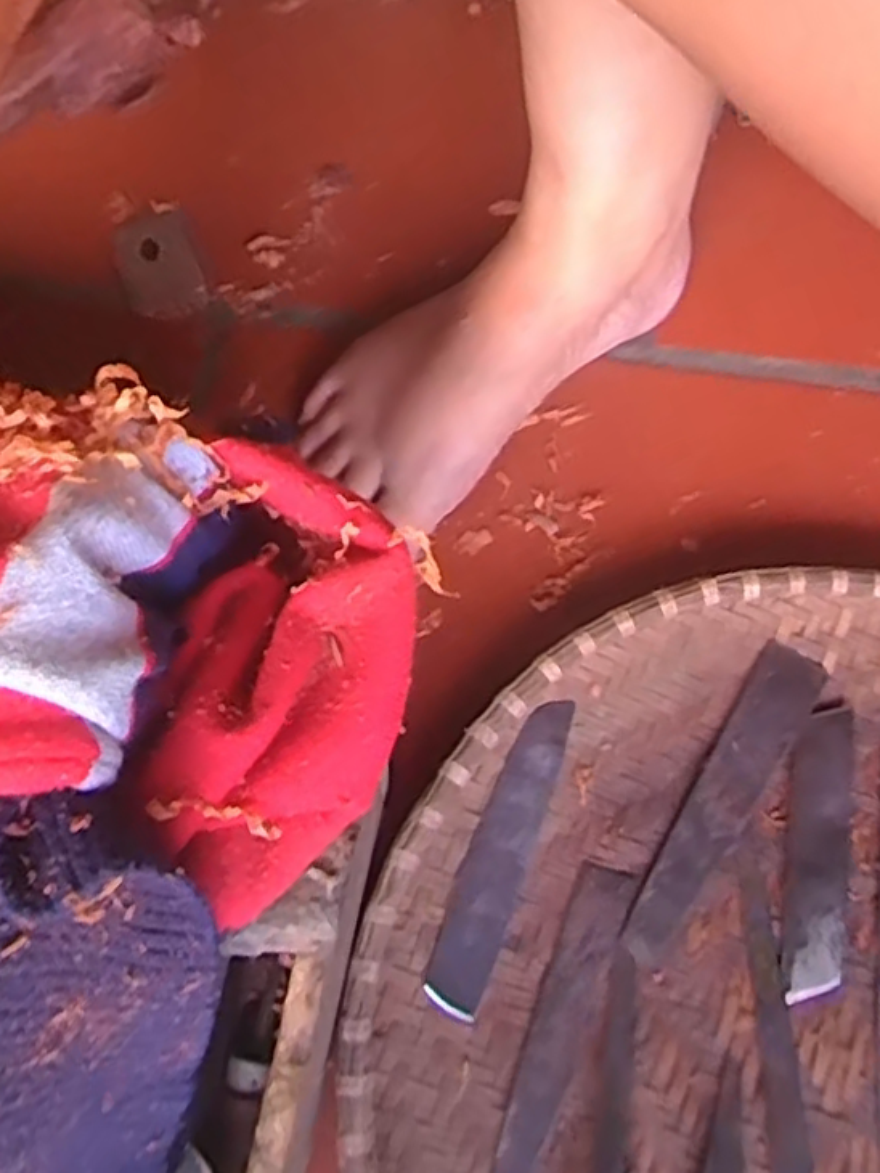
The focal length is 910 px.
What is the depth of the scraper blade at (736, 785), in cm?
33.7
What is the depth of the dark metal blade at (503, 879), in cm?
32.6
